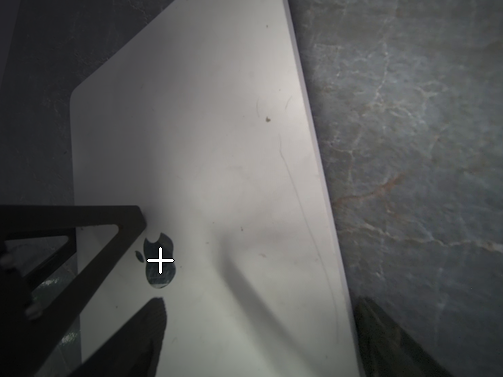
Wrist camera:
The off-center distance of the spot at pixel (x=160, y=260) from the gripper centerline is 2.5 in left.
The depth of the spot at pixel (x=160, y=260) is 5.8 in.
